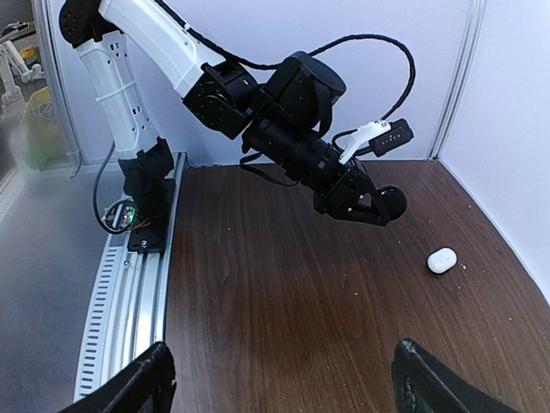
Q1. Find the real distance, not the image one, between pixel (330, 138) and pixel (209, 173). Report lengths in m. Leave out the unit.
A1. 0.323

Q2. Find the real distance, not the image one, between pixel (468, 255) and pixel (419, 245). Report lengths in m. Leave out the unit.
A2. 0.114

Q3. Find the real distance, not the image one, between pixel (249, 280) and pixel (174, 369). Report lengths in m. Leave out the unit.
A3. 0.351

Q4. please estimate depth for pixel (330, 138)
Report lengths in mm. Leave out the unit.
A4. 739

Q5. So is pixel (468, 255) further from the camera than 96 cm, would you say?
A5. nope

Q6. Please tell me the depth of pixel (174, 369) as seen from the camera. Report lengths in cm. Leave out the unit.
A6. 9.3

